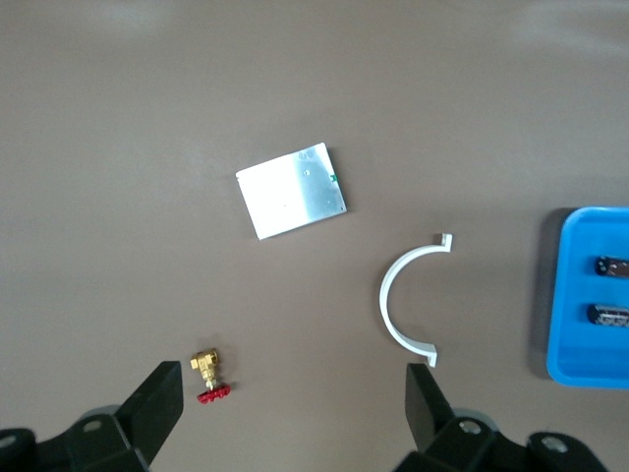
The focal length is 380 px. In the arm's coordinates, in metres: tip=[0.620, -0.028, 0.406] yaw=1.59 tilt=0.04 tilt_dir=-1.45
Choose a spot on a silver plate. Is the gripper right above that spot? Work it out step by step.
Silver plate: pixel (291, 191)
Spot straight below the gripper: (321, 256)
Offset right in the image ≈ -0.039 m
Offset up in the image ≈ 0.097 m
Image right, in the arm's axes = (cos(yaw), sin(yaw)) = (cos(1.59), sin(1.59)) = (-0.019, 1.000)
Image up, in the arm's axes = (-sin(yaw), cos(yaw)) = (-1.000, -0.019)
Move = offset right × image right + offset up × image up = -0.039 × (-0.019, 1.000) + 0.097 × (-1.000, -0.019) = (-0.096, -0.041) m
Goal = tip + move = (0.620, -0.028) + (-0.096, -0.041) = (0.524, -0.069) m
Distance to move = √((-0.096)² + (-0.041)²) = 0.104 m
Lined up (within 0.02 m)? 0.104 ≥ 0.02, so no
